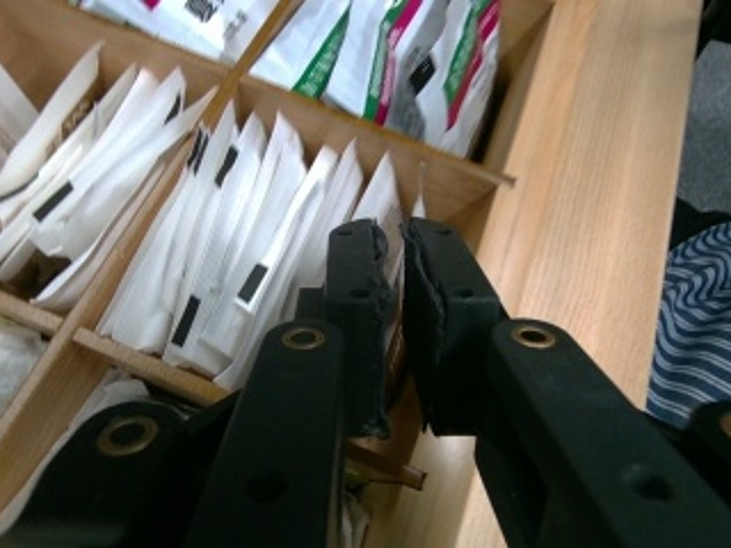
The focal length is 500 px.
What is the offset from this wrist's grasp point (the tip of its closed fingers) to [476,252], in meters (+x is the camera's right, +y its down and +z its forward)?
(0.017, -0.007, -0.001)

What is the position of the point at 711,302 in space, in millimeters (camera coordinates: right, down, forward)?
(180, 15, 259)

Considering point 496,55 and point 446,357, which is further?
point 496,55

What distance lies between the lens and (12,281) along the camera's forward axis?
107 mm

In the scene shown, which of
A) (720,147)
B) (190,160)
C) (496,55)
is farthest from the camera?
(720,147)

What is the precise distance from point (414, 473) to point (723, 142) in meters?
1.34

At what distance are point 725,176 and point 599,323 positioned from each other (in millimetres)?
1144

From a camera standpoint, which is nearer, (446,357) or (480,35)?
(446,357)

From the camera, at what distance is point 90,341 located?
0.09 metres

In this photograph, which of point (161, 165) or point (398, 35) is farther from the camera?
point (398, 35)

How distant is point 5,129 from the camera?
13.5 cm

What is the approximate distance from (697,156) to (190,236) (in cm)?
127.1

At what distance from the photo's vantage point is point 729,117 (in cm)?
114.9

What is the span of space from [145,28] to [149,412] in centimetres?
10.2

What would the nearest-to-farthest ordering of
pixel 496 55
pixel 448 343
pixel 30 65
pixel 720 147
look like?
pixel 448 343
pixel 30 65
pixel 496 55
pixel 720 147

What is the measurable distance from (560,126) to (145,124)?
0.335 ft

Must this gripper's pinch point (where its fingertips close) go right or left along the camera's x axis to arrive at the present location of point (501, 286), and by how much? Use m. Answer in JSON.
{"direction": "right", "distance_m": 0.021}

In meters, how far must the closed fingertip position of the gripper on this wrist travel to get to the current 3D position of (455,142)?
0.04

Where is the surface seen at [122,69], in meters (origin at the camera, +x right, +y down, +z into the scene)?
(-0.063, -0.053, 0.126)

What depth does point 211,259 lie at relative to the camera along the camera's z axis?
102 mm

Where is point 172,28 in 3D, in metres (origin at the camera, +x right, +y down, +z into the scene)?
(-0.049, -0.063, 0.125)

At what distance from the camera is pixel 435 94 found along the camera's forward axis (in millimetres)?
114

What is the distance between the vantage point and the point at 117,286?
9.7 centimetres

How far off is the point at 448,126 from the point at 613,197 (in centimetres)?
12.3

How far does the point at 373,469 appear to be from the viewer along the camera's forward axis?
9.1 centimetres

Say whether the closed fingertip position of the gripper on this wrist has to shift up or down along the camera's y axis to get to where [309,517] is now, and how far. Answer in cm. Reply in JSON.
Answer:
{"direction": "down", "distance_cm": 2.1}

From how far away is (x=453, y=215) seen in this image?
132 mm
